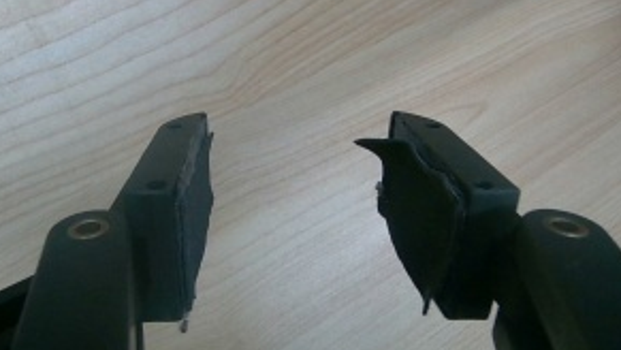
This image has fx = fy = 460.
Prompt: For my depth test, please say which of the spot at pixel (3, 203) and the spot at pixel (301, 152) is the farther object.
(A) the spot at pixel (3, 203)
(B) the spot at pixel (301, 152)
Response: (B) the spot at pixel (301, 152)

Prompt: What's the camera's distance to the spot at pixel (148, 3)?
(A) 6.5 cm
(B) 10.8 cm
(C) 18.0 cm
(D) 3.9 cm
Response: (C) 18.0 cm

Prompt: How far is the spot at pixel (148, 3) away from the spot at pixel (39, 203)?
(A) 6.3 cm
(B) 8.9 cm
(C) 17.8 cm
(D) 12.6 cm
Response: (B) 8.9 cm

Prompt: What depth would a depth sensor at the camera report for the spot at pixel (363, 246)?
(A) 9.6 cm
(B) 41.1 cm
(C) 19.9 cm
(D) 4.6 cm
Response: (C) 19.9 cm

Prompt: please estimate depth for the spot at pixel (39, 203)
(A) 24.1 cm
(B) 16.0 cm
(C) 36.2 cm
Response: (B) 16.0 cm

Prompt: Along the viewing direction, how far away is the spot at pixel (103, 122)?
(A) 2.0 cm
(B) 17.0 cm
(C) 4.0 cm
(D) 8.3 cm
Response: (B) 17.0 cm

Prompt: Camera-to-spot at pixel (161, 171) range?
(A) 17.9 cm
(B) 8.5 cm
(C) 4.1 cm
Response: (B) 8.5 cm

